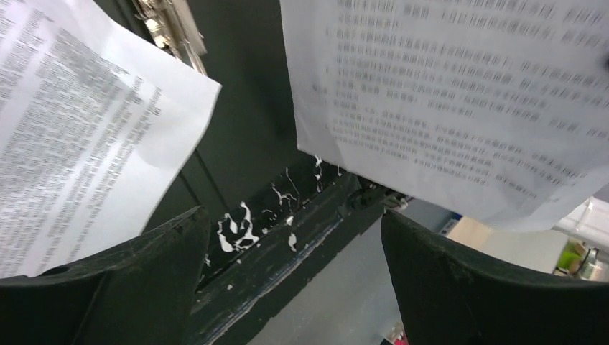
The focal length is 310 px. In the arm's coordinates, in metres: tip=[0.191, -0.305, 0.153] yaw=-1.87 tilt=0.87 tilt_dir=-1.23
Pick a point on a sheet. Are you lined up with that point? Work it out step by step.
Sheet: at (106, 104)
Going straight down, the gripper lands at: (175, 148)
Offset right in the picture ~ -0.040 m
Offset up in the picture ~ 0.039 m
Picture right, in the arm's axes = (cos(yaw), sin(yaw)) = (cos(-1.87), sin(-1.87)) = (-0.295, -0.956)
Picture up, in the arm's axes = (-sin(yaw), cos(yaw)) = (0.956, -0.295)
Move = offset right * picture right + offset up * picture up = -0.040 * (-0.295, -0.956) + 0.039 * (0.956, -0.295) = (0.049, 0.027) m
New position = tip + move = (0.191, -0.305) + (0.049, 0.027) = (0.240, -0.278) m
Distance to move = sqrt(0.049**2 + 0.027**2) = 0.056 m
Lined up (within 0.02 m)? 0.056 >= 0.02, so no
